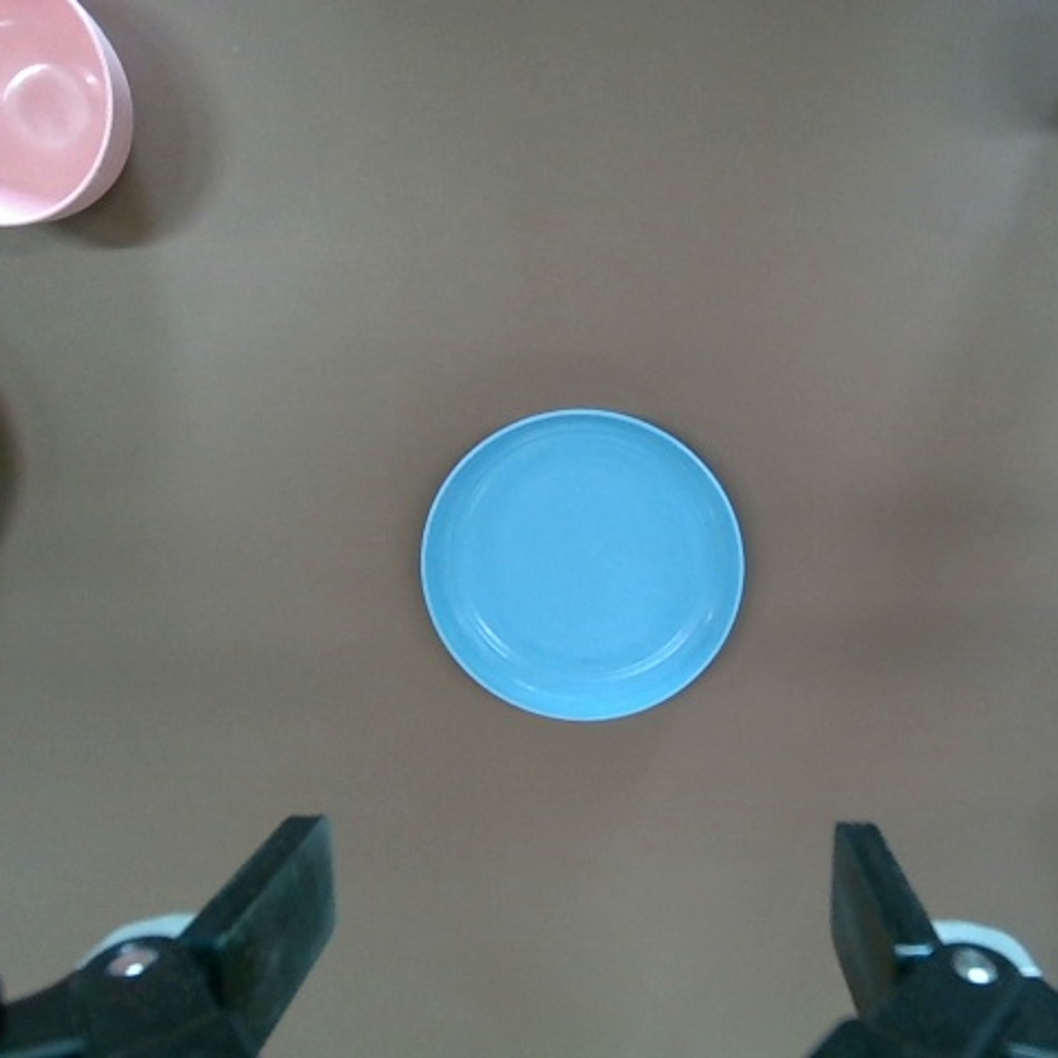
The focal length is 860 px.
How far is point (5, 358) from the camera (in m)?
0.52
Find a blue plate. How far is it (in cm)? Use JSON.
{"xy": [580, 549], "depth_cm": 54.1}
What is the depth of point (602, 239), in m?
0.51
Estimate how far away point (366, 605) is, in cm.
55.6
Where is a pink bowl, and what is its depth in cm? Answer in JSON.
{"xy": [31, 82], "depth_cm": 48.0}
